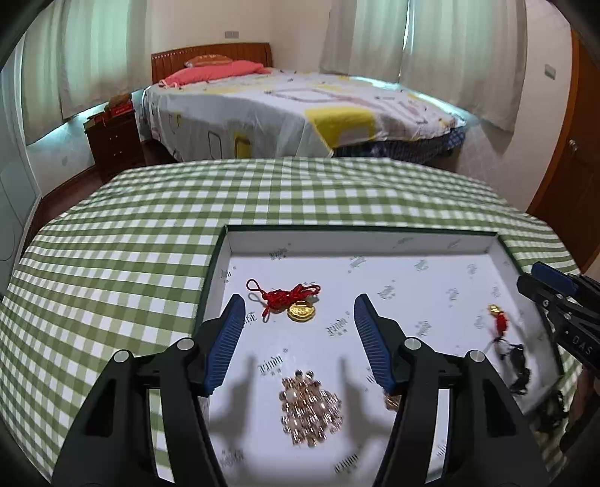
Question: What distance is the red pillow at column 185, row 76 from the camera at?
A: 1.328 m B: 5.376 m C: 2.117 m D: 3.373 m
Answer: A: 1.328 m

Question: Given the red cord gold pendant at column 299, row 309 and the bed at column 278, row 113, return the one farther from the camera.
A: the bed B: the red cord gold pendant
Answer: A: the bed

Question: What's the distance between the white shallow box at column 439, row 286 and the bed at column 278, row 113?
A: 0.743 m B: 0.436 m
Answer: B: 0.436 m

